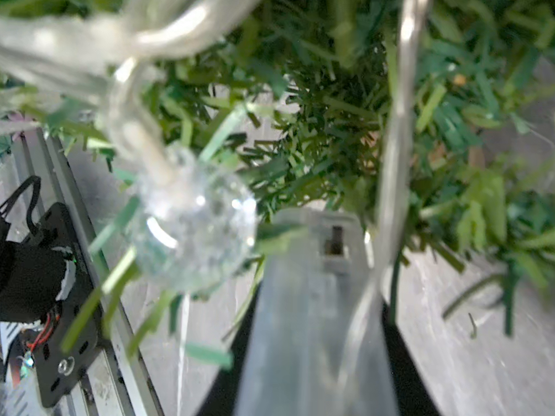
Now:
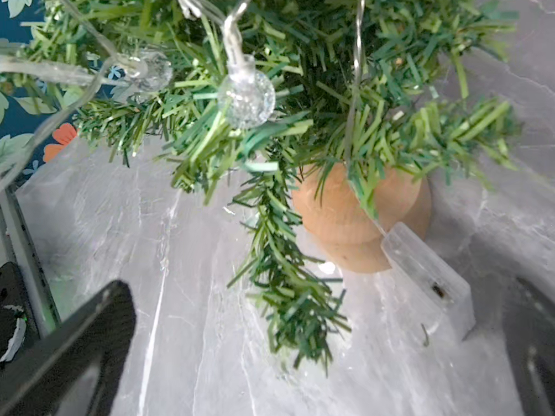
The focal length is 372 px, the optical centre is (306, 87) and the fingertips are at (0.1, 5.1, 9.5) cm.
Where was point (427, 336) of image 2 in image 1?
[475, 328]
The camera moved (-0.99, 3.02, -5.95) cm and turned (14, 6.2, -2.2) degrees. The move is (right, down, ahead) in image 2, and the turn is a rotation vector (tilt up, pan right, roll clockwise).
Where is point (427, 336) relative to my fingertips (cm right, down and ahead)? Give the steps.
In image 1: (475, 328)
Lens distortion: small
Corrected for the turn = (475, 328) rotated by (-14, -6.2, 2.2) degrees = (447, 475)
Shift in y = 475 - 336 = 139 px
Pixels from centre = 475 - 87 = 388 px
Depth = (focal length * move down - pixels from centre * move ahead) / shift = (372 * 3.02 - 388 * (-5.95)) / 139 = (1123.44 - (-2308.6)) / 139 = 3432.04 / 139 = 24.7 cm
Right of the camera ≈ 8.0 cm
Down from the camera ≈ 15.5 cm
From the fingertips = (right, down, depth) - fingertips = (8.0, 15.5, 24.7) - (0.1, 5.1, 9.5) = (7.9, 10.4, 15.2) cm
Between the fingers? no
